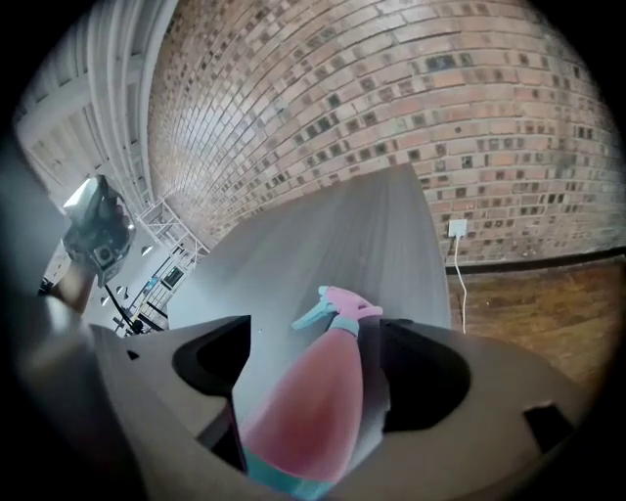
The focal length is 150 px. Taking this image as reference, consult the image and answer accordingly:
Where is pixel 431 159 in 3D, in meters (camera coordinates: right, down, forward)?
(0.458, -0.329, 0.425)

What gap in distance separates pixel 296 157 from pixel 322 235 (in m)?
0.533

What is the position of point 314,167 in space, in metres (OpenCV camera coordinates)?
(0.007, -0.385, 0.678)

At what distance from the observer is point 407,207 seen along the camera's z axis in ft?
0.890

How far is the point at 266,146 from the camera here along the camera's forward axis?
2.235 feet

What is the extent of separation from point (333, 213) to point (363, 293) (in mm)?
270

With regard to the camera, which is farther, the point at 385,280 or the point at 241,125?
the point at 241,125

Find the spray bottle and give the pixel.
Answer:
(308, 421)

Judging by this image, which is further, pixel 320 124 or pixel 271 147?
pixel 271 147

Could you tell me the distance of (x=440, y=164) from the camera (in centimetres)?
41.9

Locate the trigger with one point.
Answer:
(310,315)

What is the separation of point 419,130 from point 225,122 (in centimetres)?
98.7

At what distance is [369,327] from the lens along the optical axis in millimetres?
151

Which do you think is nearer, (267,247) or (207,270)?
(267,247)

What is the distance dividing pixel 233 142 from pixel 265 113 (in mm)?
323

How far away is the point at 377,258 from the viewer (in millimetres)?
224

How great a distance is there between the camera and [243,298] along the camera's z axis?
1.059ft

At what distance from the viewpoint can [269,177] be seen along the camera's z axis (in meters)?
0.834

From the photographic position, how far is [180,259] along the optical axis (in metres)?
2.841
